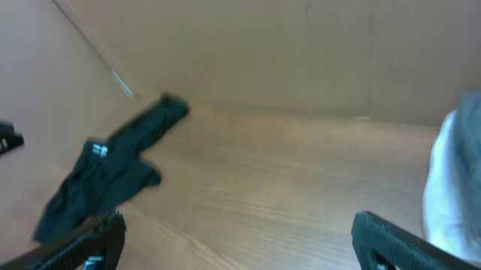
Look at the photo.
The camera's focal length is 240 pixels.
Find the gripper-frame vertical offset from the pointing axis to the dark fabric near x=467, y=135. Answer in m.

The up/down offset of the dark fabric near x=467, y=135 from the tool axis, in the tool frame, is 0.077 m down.

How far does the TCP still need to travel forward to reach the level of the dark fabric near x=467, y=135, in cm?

About 25.0 cm along the axis.

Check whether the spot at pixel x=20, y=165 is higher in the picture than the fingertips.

Yes.

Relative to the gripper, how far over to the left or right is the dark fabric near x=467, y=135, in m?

Roughly 0.331 m to the right for the dark fabric near x=467, y=135.

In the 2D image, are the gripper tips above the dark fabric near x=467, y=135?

No.

